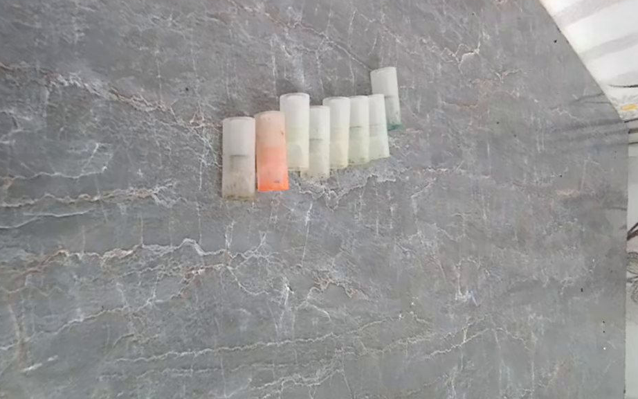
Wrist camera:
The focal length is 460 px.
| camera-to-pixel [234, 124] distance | 21.5 cm. |
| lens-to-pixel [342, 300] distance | 27.3 cm. |
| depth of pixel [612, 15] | 61.8 cm. |
